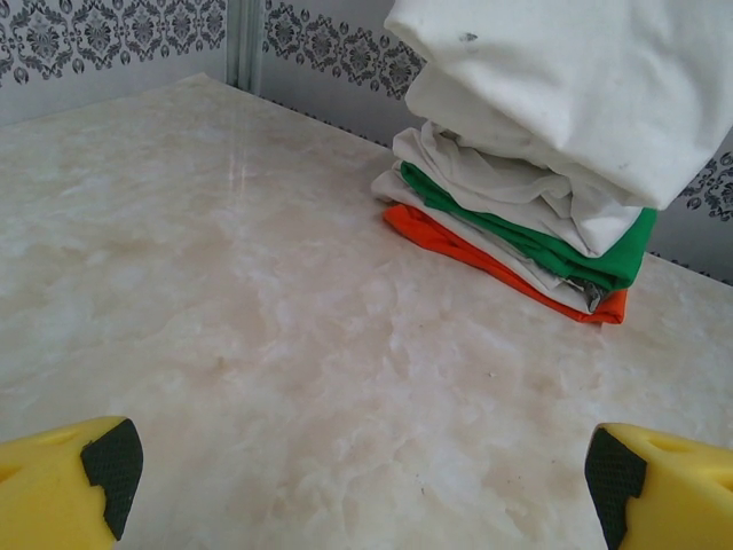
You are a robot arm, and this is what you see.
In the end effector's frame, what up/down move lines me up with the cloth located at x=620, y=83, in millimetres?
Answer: 60 up
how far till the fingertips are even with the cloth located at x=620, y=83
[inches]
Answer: 8.7
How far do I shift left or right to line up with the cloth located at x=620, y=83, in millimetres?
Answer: 152 to the right
